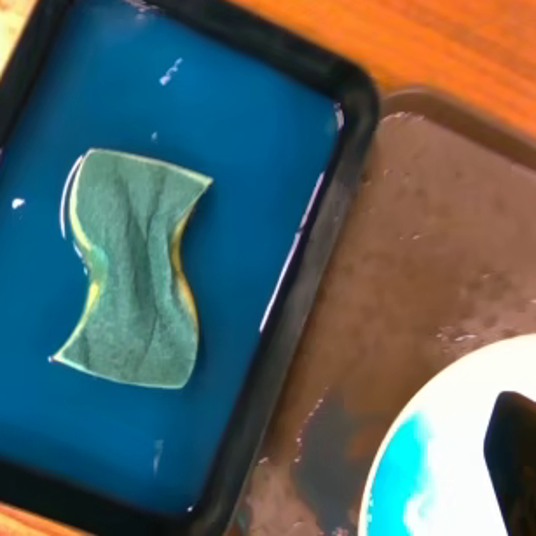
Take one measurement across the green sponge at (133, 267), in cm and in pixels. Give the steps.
Real size ≈ 11.1 cm
Endpoints: (122, 382), (144, 158)
Size in pixels = √((144 - 122)² + (382 - 158)²) = 225 px
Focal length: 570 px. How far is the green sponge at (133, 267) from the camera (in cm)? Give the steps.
Depth = focal length · real size / size in pixels = 570 · 11.1 / 225 = 28.1 cm
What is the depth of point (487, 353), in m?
0.281
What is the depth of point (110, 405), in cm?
30.1
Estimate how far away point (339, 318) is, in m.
0.332
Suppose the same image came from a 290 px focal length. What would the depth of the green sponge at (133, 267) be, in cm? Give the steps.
Depth = focal length · real size / size in pixels = 290 · 11.1 / 225 = 14.3 cm
